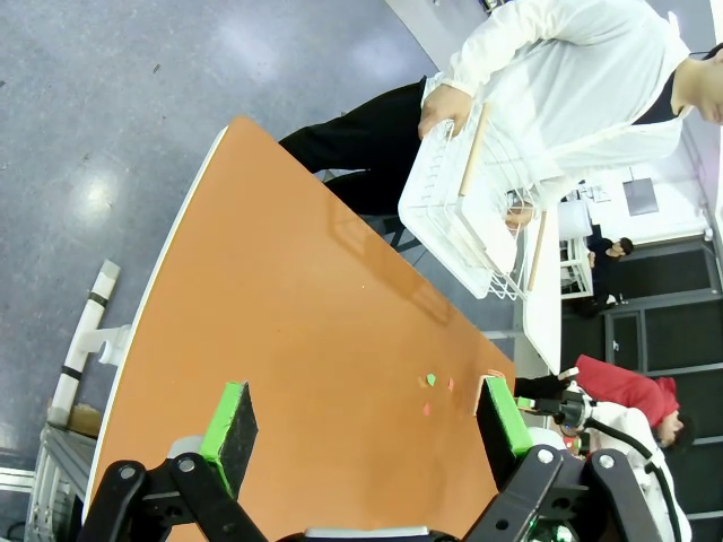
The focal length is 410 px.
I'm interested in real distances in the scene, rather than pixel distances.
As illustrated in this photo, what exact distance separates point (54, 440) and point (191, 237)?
1.929 ft

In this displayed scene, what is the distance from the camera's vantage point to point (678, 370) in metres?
2.822

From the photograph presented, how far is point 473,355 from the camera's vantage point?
1.037m

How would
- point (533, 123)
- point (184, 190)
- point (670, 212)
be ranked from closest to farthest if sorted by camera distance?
1. point (533, 123)
2. point (184, 190)
3. point (670, 212)

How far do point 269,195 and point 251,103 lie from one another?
1101mm

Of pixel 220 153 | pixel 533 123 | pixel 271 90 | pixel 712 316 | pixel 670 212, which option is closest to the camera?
pixel 220 153

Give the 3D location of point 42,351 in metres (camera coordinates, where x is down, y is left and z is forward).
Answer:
(0.188, 0.802, 0.797)

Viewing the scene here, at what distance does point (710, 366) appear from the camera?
2.636 metres

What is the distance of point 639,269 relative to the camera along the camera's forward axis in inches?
133.87

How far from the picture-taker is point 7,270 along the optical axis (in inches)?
29.24

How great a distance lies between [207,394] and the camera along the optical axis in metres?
0.437

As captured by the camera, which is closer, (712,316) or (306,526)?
(306,526)

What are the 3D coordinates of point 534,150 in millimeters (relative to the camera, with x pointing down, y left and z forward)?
(-270, -370, 793)

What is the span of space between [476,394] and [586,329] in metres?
3.136

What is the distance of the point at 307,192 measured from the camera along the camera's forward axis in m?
0.615

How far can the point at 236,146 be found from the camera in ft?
1.685

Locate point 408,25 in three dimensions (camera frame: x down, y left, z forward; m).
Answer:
(-1.903, -0.357, 2.683)

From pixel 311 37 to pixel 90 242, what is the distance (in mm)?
1464

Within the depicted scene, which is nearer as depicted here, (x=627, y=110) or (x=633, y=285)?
(x=627, y=110)

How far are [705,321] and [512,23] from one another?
3.739m

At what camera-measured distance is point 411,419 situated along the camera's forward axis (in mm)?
766

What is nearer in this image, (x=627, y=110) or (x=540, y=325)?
(x=627, y=110)

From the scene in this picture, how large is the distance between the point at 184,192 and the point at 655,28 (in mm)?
1316
